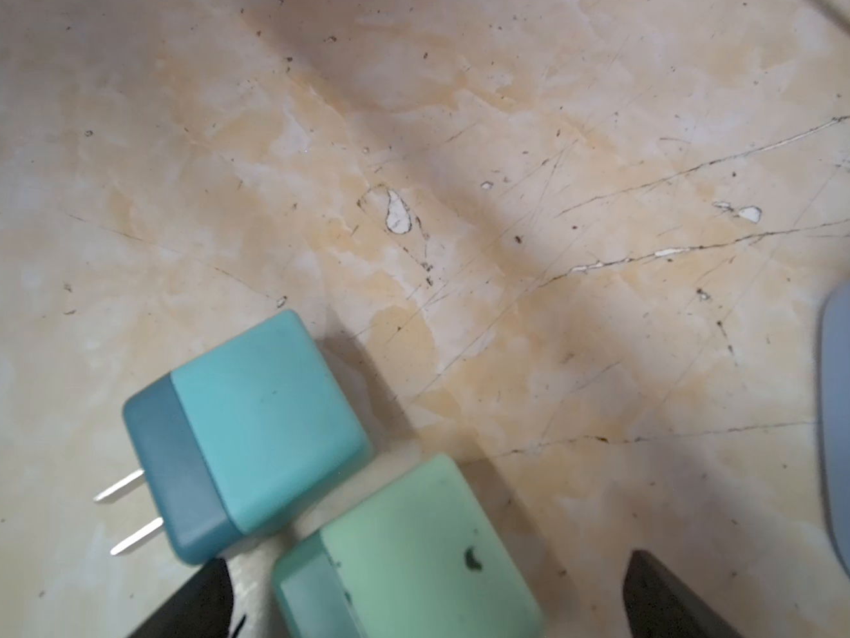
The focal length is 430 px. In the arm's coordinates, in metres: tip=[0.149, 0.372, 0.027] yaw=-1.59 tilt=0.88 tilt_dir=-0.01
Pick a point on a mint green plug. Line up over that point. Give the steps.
Mint green plug: at (413, 604)
Spot straight below the gripper: (422, 588)
Offset right in the picture ~ -0.002 m
Offset up in the picture ~ -0.002 m
Picture right, in the arm's axes = (cos(yaw), sin(yaw)) = (cos(-1.59), sin(-1.59)) = (-0.019, -1.000)
Picture up, in the arm's axes = (-sin(yaw), cos(yaw)) = (1.000, -0.019)
Move = offset right * picture right + offset up * picture up = -0.002 * (-0.019, -1.000) + (-0.002) * (1.000, -0.019) = (-0.002, 0.002) m
New position = tip + move = (0.149, 0.372) + (-0.002, 0.002) = (0.147, 0.374) m
Length of the move = sqrt((-0.002)**2 + 0.002**2) = 0.003 m
Lined up before moving (within 0.02 m)? 0.003 < 0.02, so yes
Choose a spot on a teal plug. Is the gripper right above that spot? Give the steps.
Teal plug: at (258, 422)
Spot straight below the gripper: (422, 588)
Offset right in the picture ~ -0.037 m
Offset up in the picture ~ 0.031 m
Picture right, in the arm's axes = (cos(yaw), sin(yaw)) = (cos(-1.59), sin(-1.59)) = (-0.019, -1.000)
Picture up, in the arm's axes = (-sin(yaw), cos(yaw)) = (1.000, -0.019)
Move = offset right * picture right + offset up * picture up = -0.037 * (-0.019, -1.000) + 0.031 * (1.000, -0.019) = (0.032, 0.036) m
New position = tip + move = (0.149, 0.372) + (0.032, 0.036) = (0.181, 0.408) m
Length of the move = sqrt(0.032**2 + 0.036**2) = 0.048 m
Lined up (within 0.02 m)? 0.048 >= 0.02, so no
